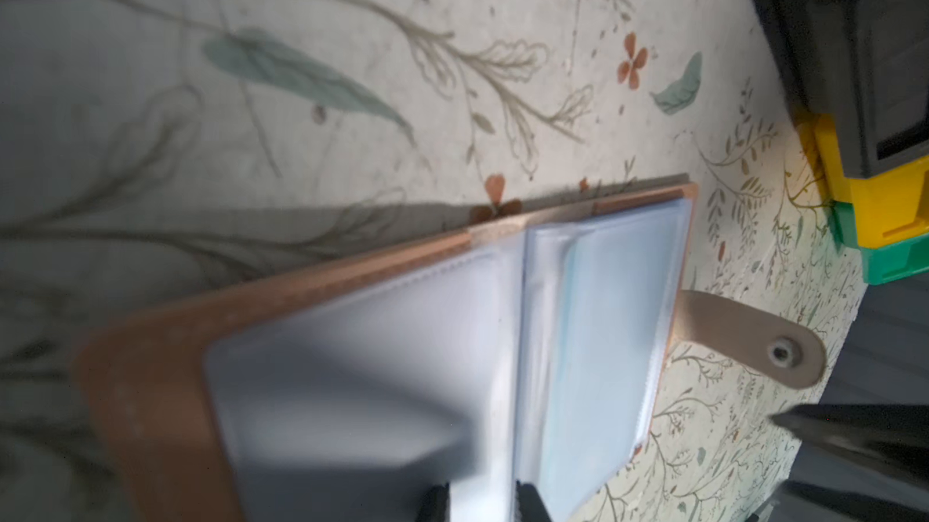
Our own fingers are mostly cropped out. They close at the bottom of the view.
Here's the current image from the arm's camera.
offset from gripper axis to the closing strap at (765, 347)	101 mm right and 8 mm up
depth of the closing strap at (765, 347)	137 mm
